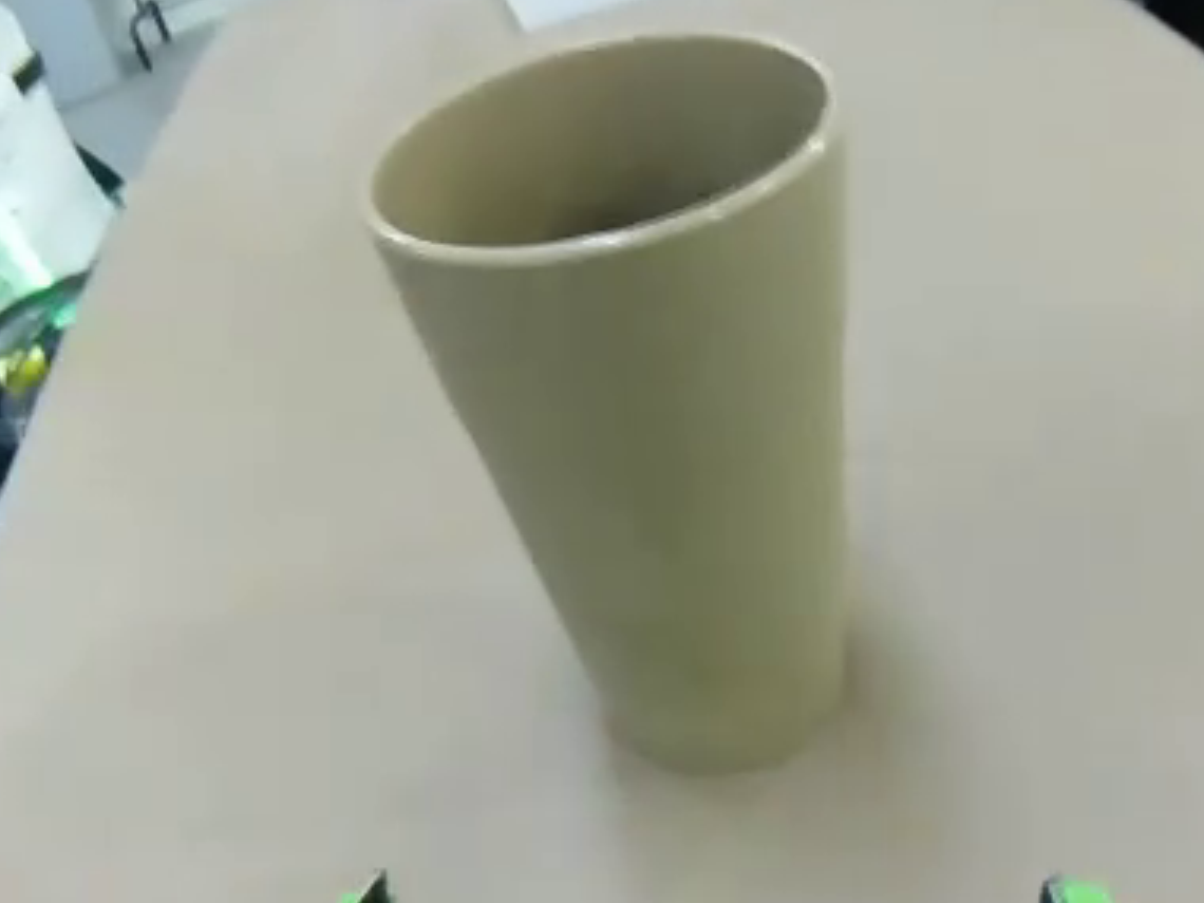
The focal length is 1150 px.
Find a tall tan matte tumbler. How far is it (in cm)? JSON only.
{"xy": [584, 204], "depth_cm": 23.7}
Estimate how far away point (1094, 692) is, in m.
0.28
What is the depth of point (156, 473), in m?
0.40
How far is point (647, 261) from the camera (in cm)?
17.2
